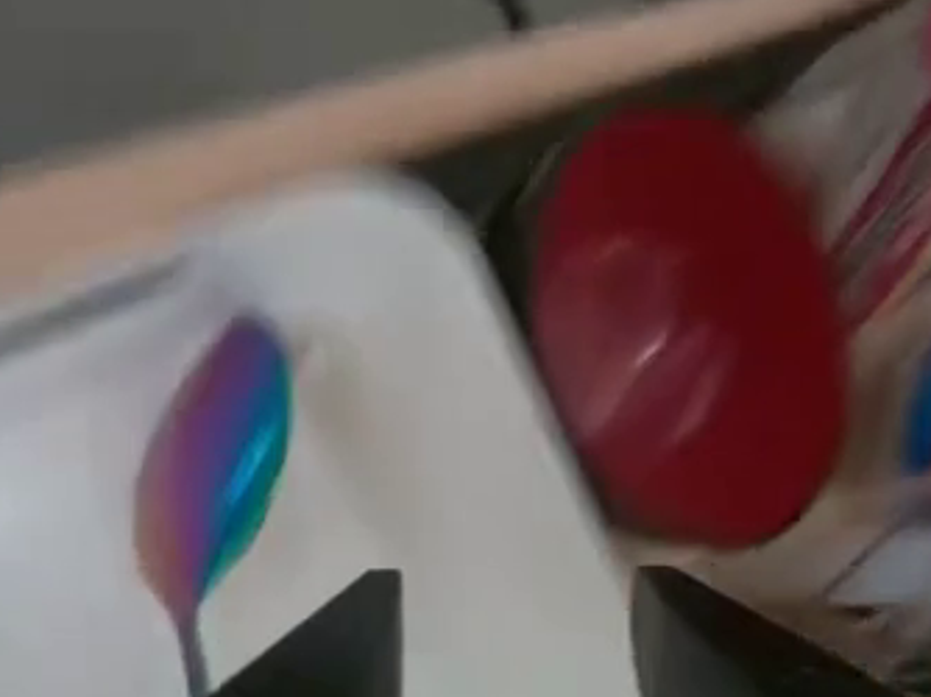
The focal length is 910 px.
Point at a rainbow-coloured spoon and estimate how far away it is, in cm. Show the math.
Pixel: (216, 475)
Opposite edges: (139, 476), (263, 520)
Apparent span = sqrt((263 - 139)^2 + (520 - 476)^2) = 132 px
True span: about 2.9 cm
Distance from the camera = focal length * true span / apparent span = 910 * 2.9 / 132 = 20.0 cm
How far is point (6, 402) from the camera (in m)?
0.176
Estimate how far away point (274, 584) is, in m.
0.219
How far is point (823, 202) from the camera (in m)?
0.330
